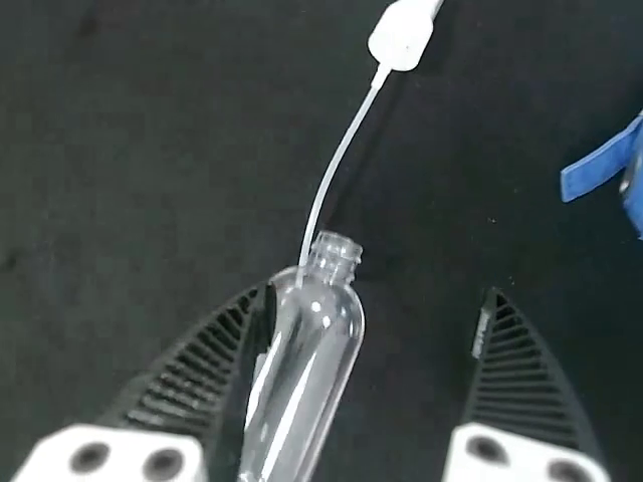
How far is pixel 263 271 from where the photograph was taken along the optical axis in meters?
0.19

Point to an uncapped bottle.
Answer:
(306,351)

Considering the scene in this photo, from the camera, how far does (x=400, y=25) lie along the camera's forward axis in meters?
0.20

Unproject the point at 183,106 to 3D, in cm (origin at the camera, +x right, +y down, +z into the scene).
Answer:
(-5.9, -5.8, 20.6)

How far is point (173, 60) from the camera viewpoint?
0.21 metres

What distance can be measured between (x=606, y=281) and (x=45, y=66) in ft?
0.86

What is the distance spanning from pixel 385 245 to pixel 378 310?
0.03 m

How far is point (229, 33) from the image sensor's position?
210 millimetres

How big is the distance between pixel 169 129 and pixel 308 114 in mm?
63

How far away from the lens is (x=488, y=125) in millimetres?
195

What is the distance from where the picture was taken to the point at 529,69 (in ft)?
0.65

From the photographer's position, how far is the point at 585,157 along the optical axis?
0.597 feet

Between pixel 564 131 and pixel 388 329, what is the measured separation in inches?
4.37

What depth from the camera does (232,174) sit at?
0.20m

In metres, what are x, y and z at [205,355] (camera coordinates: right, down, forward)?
(-0.024, 0.027, 0.102)
